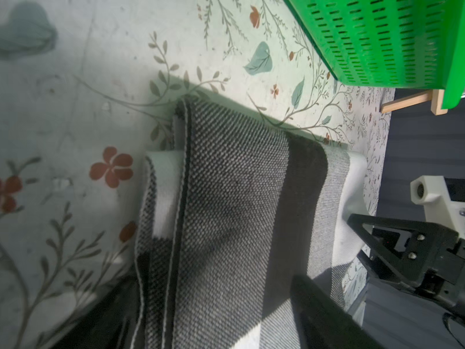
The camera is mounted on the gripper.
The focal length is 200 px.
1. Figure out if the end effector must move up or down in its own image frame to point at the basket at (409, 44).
Up.
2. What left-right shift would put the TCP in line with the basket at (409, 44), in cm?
Right 14.1 cm.
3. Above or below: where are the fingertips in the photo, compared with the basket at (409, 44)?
Below.
